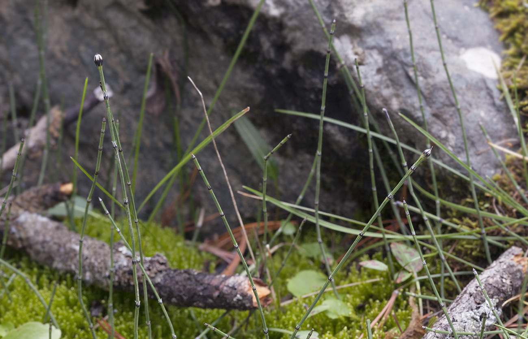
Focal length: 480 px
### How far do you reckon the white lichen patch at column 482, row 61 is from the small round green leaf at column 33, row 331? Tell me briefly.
Straight line: 0.268 meters.

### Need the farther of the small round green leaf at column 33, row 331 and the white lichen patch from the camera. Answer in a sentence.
That would be the white lichen patch.

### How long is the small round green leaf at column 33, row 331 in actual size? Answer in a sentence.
I'd guess 0.026 meters.

